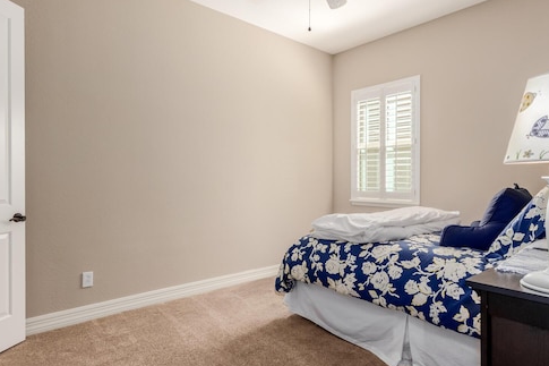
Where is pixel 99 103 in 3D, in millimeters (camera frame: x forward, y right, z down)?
(2705, -1447, -653)

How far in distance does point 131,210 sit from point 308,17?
2.66 metres

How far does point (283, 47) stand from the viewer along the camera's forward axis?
4.10 metres

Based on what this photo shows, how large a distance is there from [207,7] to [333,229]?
2.53 meters

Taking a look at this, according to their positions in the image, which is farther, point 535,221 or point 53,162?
point 53,162

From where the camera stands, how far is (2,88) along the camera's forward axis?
6.89 ft

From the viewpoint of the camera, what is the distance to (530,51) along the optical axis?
3114mm

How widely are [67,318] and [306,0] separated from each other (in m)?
3.46

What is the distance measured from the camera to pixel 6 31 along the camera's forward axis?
2.12 m

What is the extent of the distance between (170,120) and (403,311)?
8.02 feet

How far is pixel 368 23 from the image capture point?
3.76 meters

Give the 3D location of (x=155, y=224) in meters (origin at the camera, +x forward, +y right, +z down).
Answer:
(3.05, -1.09, 0.38)

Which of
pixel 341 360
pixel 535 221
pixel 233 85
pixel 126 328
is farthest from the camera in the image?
pixel 233 85

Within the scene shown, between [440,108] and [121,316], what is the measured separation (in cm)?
369

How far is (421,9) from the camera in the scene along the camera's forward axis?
349 cm

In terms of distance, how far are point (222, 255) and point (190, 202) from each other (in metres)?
0.68

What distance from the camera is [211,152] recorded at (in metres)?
3.44

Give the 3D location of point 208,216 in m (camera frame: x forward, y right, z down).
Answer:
(3.43, -0.68, 0.35)

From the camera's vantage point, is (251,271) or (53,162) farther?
(251,271)

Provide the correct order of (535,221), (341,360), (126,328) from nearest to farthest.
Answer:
1. (535,221)
2. (341,360)
3. (126,328)

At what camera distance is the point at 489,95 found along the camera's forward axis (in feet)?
11.0

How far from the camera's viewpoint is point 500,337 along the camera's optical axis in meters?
1.23

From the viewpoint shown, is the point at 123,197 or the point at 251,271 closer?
the point at 123,197
